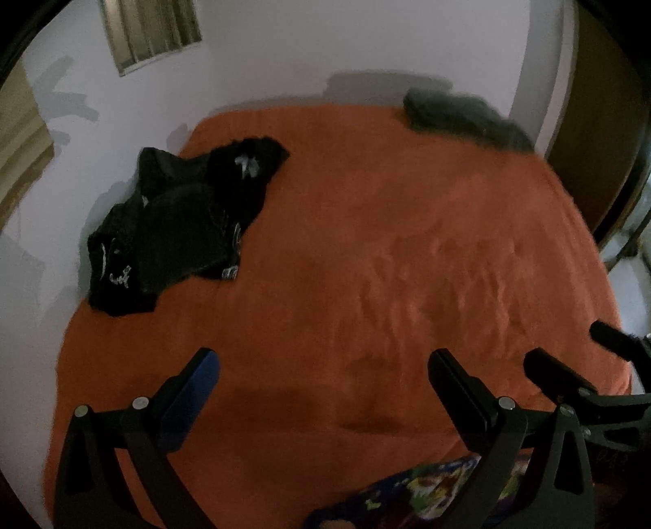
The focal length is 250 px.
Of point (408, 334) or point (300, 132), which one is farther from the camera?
point (300, 132)

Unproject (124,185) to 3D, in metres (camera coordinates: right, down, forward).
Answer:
(-0.619, -0.274, 0.564)

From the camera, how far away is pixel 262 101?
0.95 m

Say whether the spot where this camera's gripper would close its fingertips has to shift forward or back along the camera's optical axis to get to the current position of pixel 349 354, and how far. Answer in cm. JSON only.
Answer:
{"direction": "forward", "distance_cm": 22.3}

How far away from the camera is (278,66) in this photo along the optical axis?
2.592ft

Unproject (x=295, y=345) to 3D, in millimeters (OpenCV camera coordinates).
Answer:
(-41, 109, 367)

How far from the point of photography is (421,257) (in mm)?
434

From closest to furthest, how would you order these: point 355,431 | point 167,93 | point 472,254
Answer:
point 355,431 < point 472,254 < point 167,93

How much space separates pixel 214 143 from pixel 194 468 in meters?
0.92

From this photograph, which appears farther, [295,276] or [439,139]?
[439,139]

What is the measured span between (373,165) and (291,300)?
0.41 metres

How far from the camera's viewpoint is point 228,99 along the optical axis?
36.31 inches

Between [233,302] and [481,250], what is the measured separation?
19.01 inches

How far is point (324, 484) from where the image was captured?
0.816ft

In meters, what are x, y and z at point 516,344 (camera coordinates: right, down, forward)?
(0.332, 0.123, 0.322)

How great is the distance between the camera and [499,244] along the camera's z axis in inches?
17.05

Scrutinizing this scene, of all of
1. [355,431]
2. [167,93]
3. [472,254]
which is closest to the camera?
[355,431]

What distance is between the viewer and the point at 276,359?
14.03 inches

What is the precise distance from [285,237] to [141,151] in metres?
0.64

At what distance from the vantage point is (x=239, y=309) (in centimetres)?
40.4

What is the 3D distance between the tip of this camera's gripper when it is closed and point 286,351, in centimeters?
25.2

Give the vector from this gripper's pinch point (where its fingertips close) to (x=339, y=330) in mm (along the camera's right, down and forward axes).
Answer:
(26, 52, 244)

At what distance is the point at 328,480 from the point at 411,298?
1.017 feet

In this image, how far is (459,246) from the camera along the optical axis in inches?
17.33

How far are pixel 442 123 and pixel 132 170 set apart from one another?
1.01 metres

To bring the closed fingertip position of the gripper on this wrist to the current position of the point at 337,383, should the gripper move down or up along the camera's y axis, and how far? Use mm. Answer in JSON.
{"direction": "down", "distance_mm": 122}

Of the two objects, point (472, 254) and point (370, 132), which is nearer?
point (472, 254)
